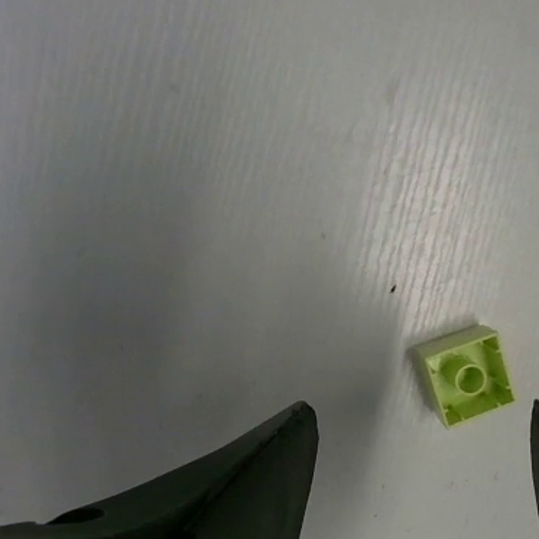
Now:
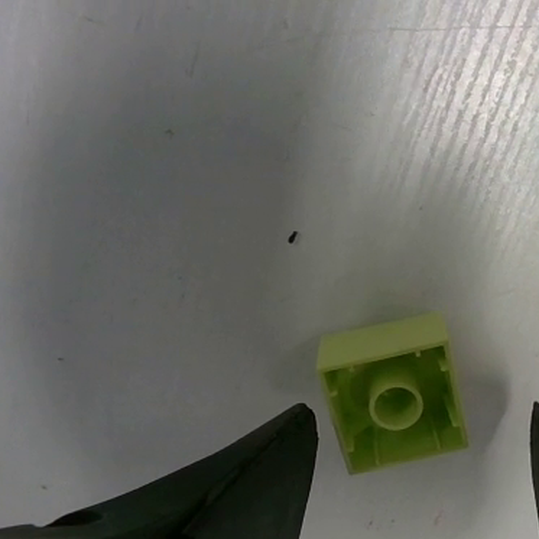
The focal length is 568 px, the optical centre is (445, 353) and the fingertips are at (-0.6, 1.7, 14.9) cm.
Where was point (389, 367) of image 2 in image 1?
[464, 354]
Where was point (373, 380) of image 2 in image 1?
[456, 363]
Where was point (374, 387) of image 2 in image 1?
[457, 368]
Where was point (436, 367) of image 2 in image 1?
[492, 352]
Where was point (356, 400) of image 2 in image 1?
[446, 377]
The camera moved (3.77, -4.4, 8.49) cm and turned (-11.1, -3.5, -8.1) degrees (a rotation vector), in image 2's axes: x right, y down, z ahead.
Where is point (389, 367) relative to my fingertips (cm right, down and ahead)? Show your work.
Match in image 1: (464, 354)
Lens distortion: small
Without the rotation = (464, 354) rotated by (11.1, 3.5, 8.1) degrees = (507, 248)
Disparity in y = 248 - 367 = -119 px
Pixels from centre = 248 - 353 = -105 px
Depth = (focal length · move down - pixels from centre · move ahead) / disparity = (568 · (-4.4) - (-105) · 8.49) / (-119) = (-2499.2 - (-891.45)) / (-119) = -1607.75 / (-119) = 13.5 cm
Right of the camera = (x - centre x) · depth / focal length = (389 - 445) · 13.5 / 568 = -1.3 cm
Down from the camera = (y - centre y) · depth / focal length = (367 - 353) · 13.5 / 568 = 0.3 cm
From the fingertips = (right, down, depth) - fingertips = (-1.3, 0.3, 13.5) - (-0.6, 1.7, 14.9) = (-0.7, -1.4, -1.4) cm
If I closed now, would that point be between the fingertips? no
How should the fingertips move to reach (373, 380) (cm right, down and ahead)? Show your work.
Match in image 1: (456, 363)
Lens distortion: small
Without the rotation = (456, 363) rotated by (11.1, 3.5, 8.1) degrees = (498, 256)
Disparity in x = 498 - 373 = 125 px
Pixels from centre = 498 - 445 = 53 px
Depth = (focal length · move right - pixels from centre · move ahead) / disparity = (568 · 3.77 - 53 · 8.49) / 125 = (2141.36 - 449.97) / 125 = 1691.39 / 125 = 13.5 cm
Right of the camera = (x - centre x) · depth / focal length = (373 - 445) · 13.5 / 568 = -1.7 cm
Down from the camera = (y - centre y) · depth / focal length = (380 - 353) · 13.5 / 568 = 0.6 cm
From the fingertips = (right, down, depth) - fingertips = (-1.7, 0.6, 13.5) - (-0.6, 1.7, 14.9) = (-1.1, -1.1, -1.4) cm
If I closed now, would that point be between the fingertips? maybe
